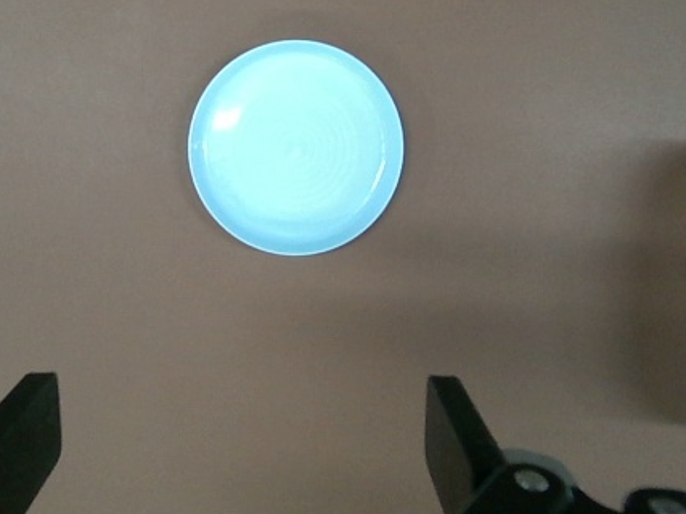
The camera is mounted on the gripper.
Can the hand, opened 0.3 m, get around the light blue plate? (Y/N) Y
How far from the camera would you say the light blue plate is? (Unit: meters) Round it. 0.55 m
